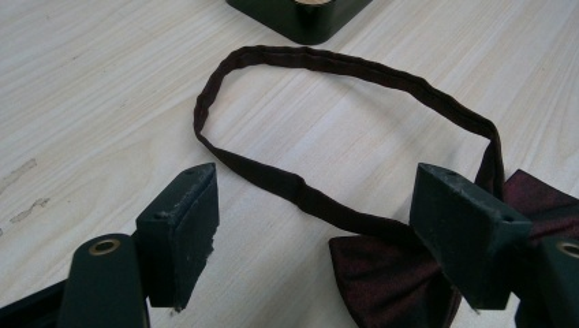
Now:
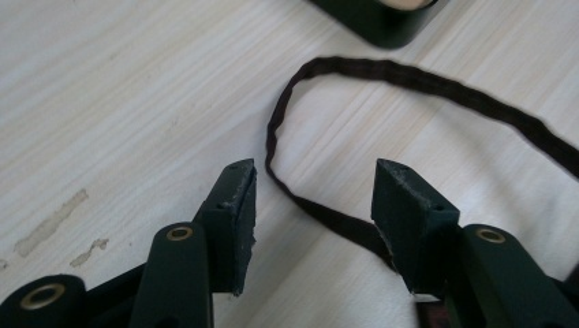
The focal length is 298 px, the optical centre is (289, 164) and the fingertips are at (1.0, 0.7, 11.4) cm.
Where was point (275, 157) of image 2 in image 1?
[207, 126]
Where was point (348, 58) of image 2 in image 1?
[270, 46]
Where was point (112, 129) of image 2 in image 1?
[67, 111]
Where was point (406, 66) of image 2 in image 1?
[319, 50]
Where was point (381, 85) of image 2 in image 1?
[302, 71]
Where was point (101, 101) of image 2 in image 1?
[61, 90]
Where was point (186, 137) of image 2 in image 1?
[131, 115]
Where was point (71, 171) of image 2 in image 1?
[25, 145]
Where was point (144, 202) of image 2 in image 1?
[86, 167]
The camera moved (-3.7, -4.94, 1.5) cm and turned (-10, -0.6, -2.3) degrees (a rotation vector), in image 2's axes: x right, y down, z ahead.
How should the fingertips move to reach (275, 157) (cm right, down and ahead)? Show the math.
Match in image 1: (207, 126)
Lens distortion: small
Corrected for the turn = (207, 126) rotated by (10, 0.6, 2.3) degrees = (210, 68)
Disparity in y = 68 - 157 = -89 px
Pixels from centre = 68 - 164 = -96 px
Depth = (focal length * move down - pixels from centre * move ahead) / disparity = (298 * (-4.94) - (-96) * 1.5) / (-89) = (-1472.12 - (-144)) / (-89) = -1328.12 / (-89) = 14.9 cm
Right of the camera = (x - centre x) * depth / focal length = (275 - 289) * 14.9 / 298 = -0.7 cm
Down from the camera = (y - centre y) * depth / focal length = (157 - 164) * 14.9 / 298 = -0.3 cm
Offset = (right, down, depth) - fingertips = (-0.7, -0.3, 14.9) - (1.0, 0.7, 11.4) = (-1.7, -1.0, 3.5) cm
If I closed now, would that point be between the fingertips? no
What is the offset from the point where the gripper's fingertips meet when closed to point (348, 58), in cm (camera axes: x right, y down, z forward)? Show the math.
Match in image 1: (270, 46)
Lens distortion: small
Corrected for the turn = (270, 46) rotated by (10, 0.6, 2.3) degrees = (278, -20)
Disparity in y = -20 - 58 = -78 px
Pixels from centre = -20 - 164 = -184 px
Depth = (focal length * move down - pixels from centre * move ahead) / disparity = (298 * (-4.94) - (-184) * 1.5) / (-78) = (-1472.12 - (-276)) / (-78) = -1196.12 / (-78) = 15.3 cm
Right of the camera = (x - centre x) * depth / focal length = (348 - 289) * 15.3 / 298 = 3.0 cm
Down from the camera = (y - centre y) * depth / focal length = (58 - 164) * 15.3 / 298 = -5.4 cm
Offset = (right, down, depth) - fingertips = (3.0, -5.4, 15.3) - (1.0, 0.7, 11.4) = (2.0, -6.1, 3.9) cm
If I closed now, would that point be between the fingertips? no
